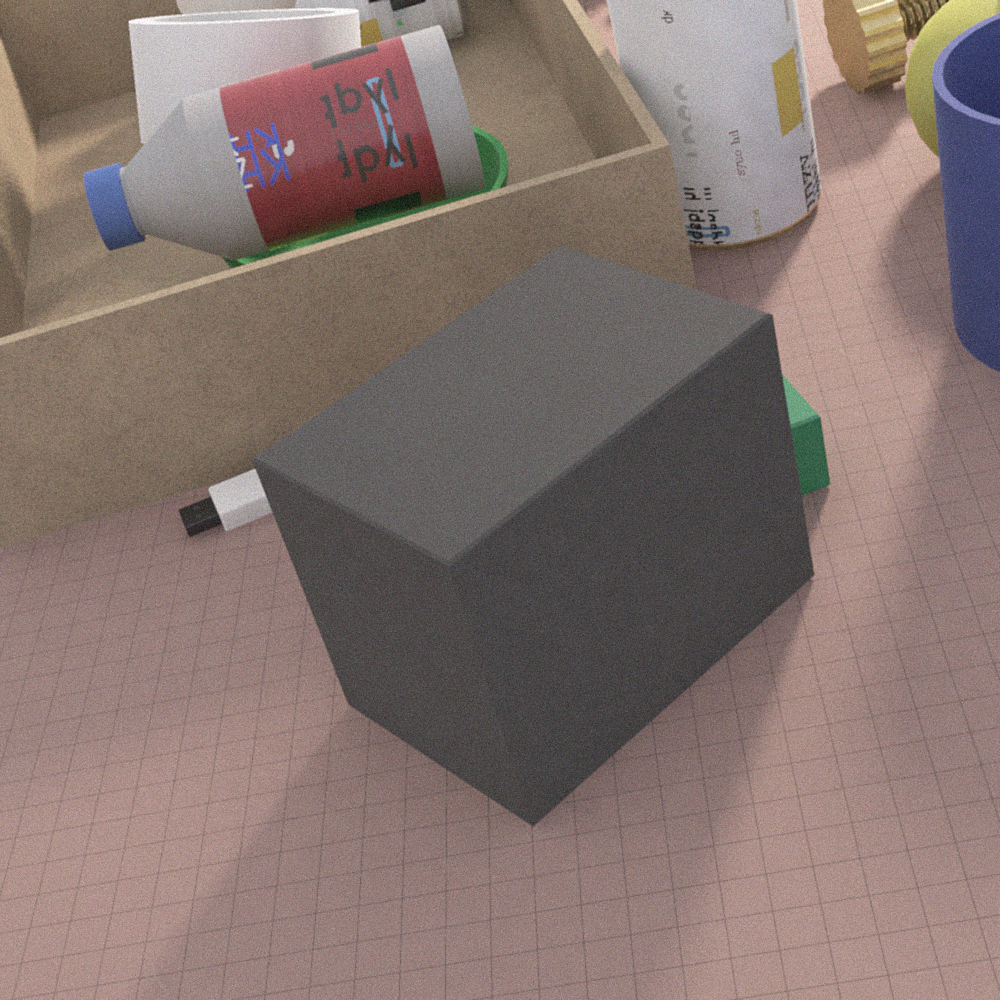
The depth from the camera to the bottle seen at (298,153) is 622 millimeters.
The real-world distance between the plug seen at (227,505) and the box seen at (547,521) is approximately 196 millimeters.
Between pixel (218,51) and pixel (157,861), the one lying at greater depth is pixel (218,51).
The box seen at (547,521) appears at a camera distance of 416 millimeters.
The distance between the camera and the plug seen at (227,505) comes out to 584 millimeters.
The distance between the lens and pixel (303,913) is 447 millimeters.
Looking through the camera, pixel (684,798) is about 448 millimeters away.
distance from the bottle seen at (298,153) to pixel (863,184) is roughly 217 millimeters
